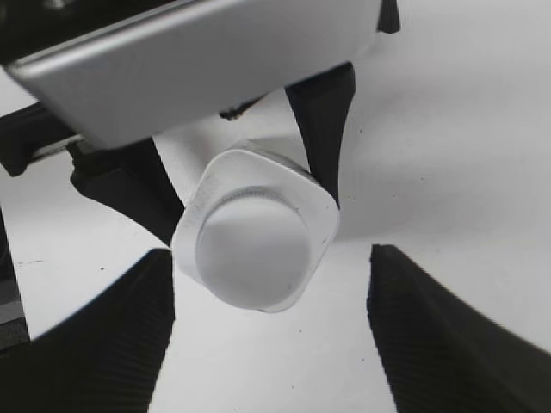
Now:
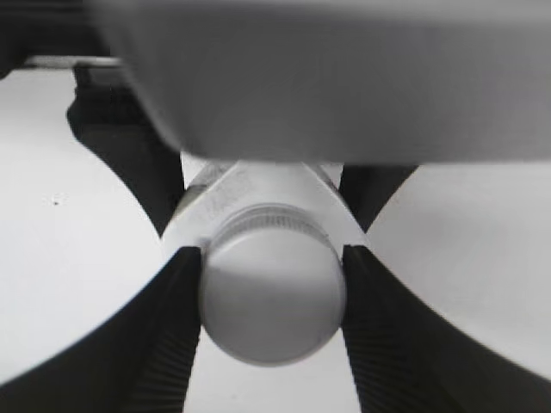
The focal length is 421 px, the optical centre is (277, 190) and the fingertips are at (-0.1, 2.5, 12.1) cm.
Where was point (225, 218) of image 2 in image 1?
[205, 212]
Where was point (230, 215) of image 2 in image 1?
[208, 209]
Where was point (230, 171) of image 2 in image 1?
[201, 179]
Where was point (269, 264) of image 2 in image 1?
[241, 220]
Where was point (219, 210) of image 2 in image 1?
[201, 209]
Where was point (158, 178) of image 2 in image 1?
[156, 205]
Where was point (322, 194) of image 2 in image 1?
[275, 170]
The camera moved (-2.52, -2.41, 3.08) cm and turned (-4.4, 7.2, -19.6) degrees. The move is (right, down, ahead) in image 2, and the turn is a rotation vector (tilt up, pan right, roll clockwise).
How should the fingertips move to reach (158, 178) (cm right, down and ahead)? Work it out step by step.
Match in image 1: (156, 205)
Lens distortion: small
With the camera's turn undone = (156, 205) rotated by (4.4, -7.2, 19.6) degrees = (104, 120)
Parallax in y = 120 - 178 = -58 px
Pixels from centre = 120 - 190 = -70 px
Depth = (focal length · move down - pixels from centre · move ahead) / parallax = (421 · (-2.41) - (-70) · 3.08) / (-58) = (-1014.61 - (-215.6)) / (-58) = -799.01 / (-58) = 13.8 cm
Right of the camera = (x - centre x) · depth / focal length = (158 - 277) · 13.8 / 421 = -3.9 cm
Down from the camera = (y - centre y) · depth / focal length = (178 - 190) · 13.8 / 421 = -0.4 cm
From the fingertips = (right, down, depth) - fingertips = (-3.9, -0.4, 13.8) - (-0.1, 2.5, 12.1) = (-3.8, -2.9, 1.7) cm
Between the fingers? no
